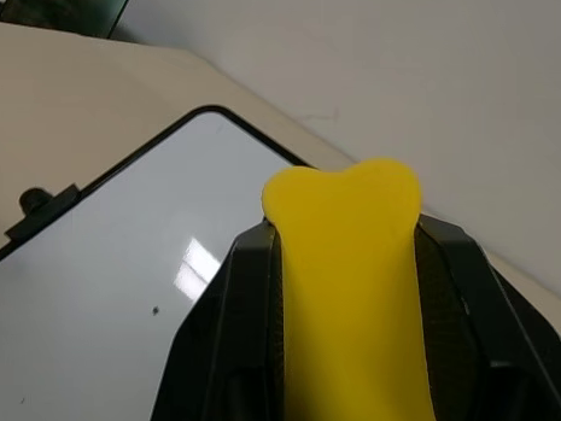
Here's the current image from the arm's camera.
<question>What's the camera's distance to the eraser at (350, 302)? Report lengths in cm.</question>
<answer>about 9.1 centimetres</answer>
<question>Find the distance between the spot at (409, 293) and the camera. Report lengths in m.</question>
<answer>about 0.091 metres</answer>
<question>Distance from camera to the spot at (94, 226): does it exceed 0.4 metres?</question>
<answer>no</answer>
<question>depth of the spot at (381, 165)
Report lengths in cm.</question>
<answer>about 10.3 centimetres</answer>
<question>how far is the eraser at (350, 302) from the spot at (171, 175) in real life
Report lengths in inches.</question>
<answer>about 5.4 inches</answer>
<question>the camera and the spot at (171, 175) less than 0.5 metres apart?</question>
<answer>yes</answer>
